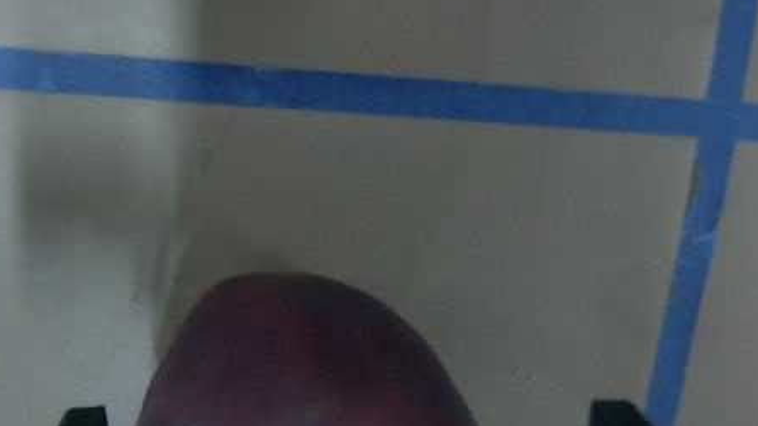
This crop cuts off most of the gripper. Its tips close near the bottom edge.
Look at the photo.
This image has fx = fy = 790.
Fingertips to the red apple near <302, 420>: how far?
I'd put it at 1.8 centimeters.

